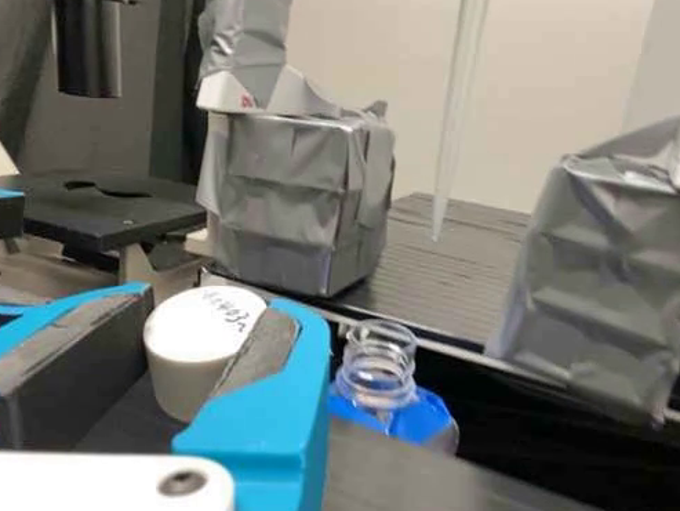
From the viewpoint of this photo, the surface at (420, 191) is 92.5 cm away.
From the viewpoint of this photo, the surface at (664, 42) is 46.9 cm away.
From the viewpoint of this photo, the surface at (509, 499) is 22.8 cm away.
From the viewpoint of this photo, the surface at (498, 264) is 55.2 cm away.
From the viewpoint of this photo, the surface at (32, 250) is 53.6 cm away.
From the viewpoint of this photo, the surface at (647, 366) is 29.6 cm away.
